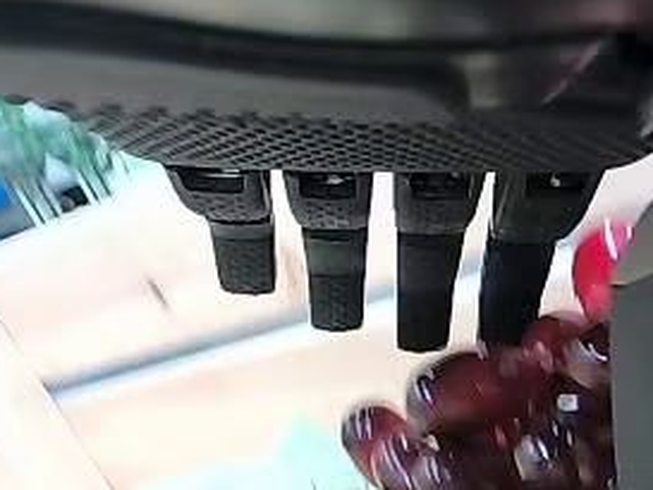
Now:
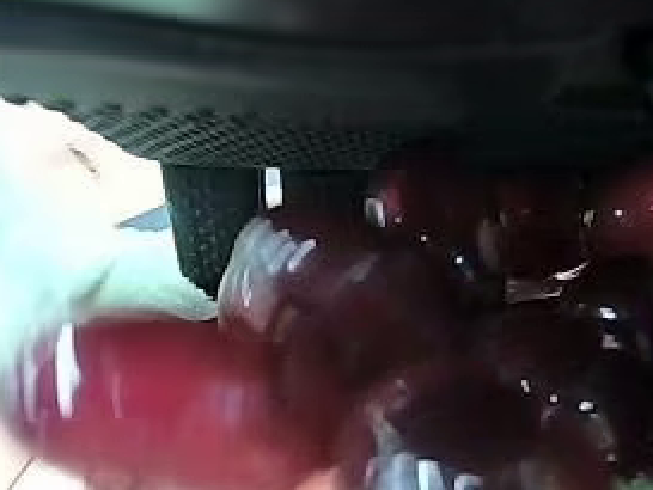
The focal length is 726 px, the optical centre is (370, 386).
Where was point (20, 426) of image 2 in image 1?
moved
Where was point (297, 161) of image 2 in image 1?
on the gripper
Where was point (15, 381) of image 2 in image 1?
moved
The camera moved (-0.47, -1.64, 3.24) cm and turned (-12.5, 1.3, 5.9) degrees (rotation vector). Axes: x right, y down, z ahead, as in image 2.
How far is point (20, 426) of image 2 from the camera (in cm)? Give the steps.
Match in image 1: it moved, so can't triangulate
Estimated depth: about 7.7 cm
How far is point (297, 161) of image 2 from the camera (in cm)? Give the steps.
Match in image 1: it moves with the camera, so can't triangulate
Estimated depth: about 8.1 cm
